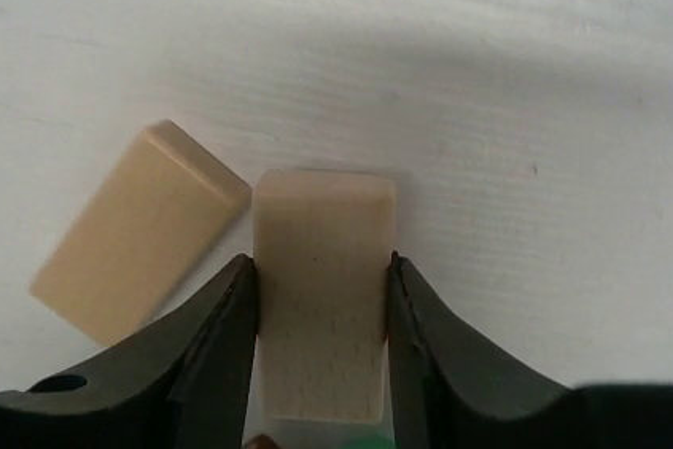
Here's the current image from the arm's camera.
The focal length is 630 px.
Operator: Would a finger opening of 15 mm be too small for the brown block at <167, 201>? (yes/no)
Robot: Yes
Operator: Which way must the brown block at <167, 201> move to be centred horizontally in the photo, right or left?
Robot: Right
